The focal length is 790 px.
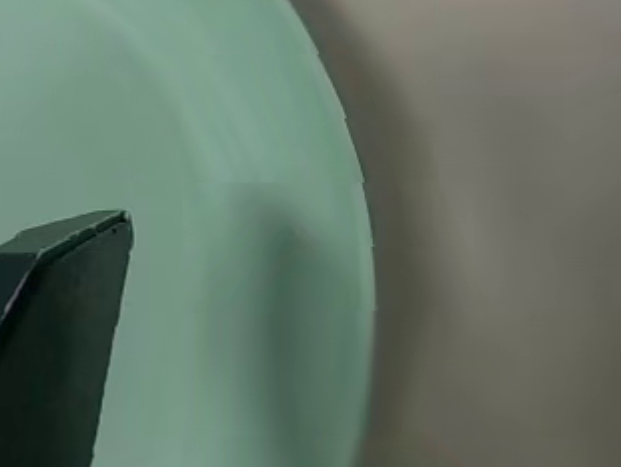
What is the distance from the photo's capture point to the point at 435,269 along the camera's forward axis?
0.442 feet

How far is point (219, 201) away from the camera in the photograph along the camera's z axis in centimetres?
13.5

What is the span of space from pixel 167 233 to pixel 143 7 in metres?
0.041

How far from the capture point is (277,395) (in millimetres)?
127

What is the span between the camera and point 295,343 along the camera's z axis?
128 mm

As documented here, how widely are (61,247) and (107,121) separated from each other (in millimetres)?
61

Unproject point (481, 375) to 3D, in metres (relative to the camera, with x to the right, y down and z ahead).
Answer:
(0.028, 0.023, 0.131)

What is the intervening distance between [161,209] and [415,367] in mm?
50

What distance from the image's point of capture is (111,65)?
0.140 m

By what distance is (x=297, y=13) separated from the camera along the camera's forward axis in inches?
5.56

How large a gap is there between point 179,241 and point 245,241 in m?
0.012

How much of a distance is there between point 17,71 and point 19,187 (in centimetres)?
2.2

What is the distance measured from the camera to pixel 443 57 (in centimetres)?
14.1

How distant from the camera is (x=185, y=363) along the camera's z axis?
13.0cm

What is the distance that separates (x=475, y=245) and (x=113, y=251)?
0.065m

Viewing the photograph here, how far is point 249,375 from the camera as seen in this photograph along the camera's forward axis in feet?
0.421

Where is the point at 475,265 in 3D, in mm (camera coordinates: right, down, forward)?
(28, 5, 135)

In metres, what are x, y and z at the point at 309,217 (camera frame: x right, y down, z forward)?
(0.000, -0.003, 0.133)
